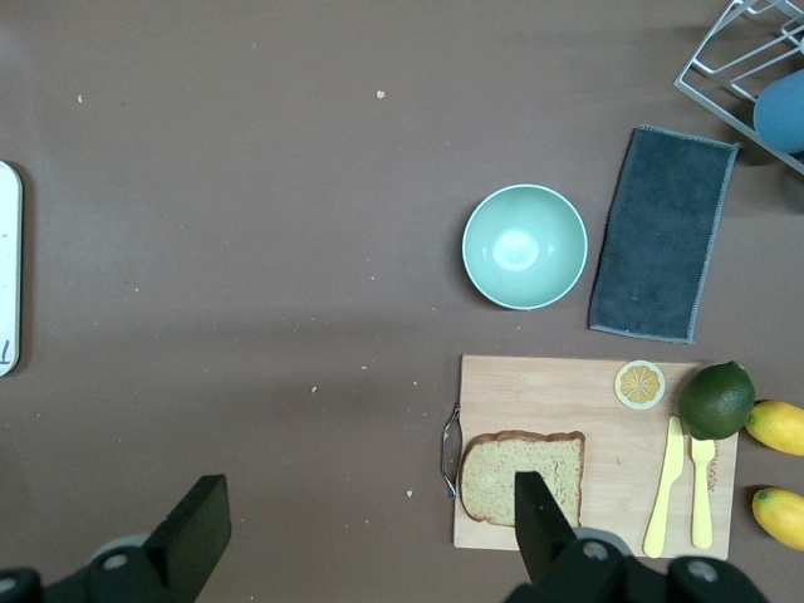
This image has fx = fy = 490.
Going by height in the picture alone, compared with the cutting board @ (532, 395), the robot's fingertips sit lower.
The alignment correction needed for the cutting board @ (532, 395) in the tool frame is 162 mm to the right and 93 mm down.
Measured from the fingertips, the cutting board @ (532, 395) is 435 mm away.
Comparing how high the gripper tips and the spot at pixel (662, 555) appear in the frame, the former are higher.
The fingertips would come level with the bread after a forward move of 371 mm.
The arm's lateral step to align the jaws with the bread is 117 mm to the right.
